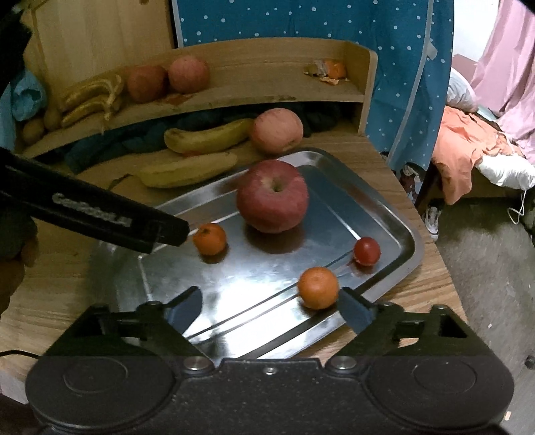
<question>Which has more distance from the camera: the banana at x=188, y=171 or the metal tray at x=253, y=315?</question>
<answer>the banana</answer>
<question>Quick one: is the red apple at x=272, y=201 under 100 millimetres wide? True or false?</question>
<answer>true</answer>
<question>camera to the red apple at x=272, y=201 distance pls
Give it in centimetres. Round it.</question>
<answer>21 centimetres</answer>
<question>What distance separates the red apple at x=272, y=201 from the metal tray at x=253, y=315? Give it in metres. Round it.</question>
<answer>0.09 metres</answer>
